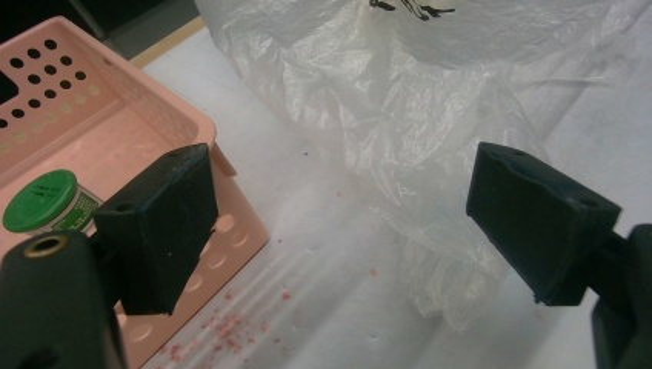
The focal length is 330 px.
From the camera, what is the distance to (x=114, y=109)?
1.068 feet

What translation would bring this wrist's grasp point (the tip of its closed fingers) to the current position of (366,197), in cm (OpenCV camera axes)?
(1.8, 1.2, 8.5)

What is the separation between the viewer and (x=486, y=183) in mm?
95

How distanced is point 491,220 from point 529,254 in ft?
0.052

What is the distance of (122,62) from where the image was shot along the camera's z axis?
190 millimetres

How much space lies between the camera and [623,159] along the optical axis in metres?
0.167

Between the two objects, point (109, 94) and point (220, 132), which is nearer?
point (220, 132)

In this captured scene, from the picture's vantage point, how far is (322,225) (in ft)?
0.619

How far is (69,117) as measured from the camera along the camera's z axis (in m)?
0.314

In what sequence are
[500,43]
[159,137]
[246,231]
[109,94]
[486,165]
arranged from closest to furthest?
1. [486,165]
2. [246,231]
3. [500,43]
4. [159,137]
5. [109,94]

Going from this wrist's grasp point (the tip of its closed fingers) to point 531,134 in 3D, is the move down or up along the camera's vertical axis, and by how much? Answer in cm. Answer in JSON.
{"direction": "up", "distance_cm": 2.4}

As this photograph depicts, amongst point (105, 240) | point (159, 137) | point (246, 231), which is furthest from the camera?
point (159, 137)

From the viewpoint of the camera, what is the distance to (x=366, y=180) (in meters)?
0.199

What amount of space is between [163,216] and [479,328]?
13.0 cm

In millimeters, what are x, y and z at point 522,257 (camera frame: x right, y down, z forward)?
(49, 18, 83)

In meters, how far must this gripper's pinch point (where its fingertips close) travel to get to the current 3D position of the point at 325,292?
0.081

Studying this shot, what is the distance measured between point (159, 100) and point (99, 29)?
1543mm

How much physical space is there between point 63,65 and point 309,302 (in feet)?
1.023

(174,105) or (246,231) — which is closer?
(174,105)

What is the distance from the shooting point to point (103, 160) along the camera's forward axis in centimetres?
28.1

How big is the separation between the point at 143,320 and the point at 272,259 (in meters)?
0.066

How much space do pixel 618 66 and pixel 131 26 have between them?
1.691 metres

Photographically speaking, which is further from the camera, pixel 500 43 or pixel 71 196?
pixel 500 43

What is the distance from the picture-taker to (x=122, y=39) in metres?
1.406

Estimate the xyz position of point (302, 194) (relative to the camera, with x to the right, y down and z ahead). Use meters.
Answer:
(-0.015, 0.006, 0.206)

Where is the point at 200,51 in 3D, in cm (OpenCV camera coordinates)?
(-14.0, -14.8, 36.8)

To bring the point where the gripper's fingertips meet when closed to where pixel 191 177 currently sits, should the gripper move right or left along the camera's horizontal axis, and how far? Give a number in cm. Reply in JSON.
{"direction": "left", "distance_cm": 4.0}
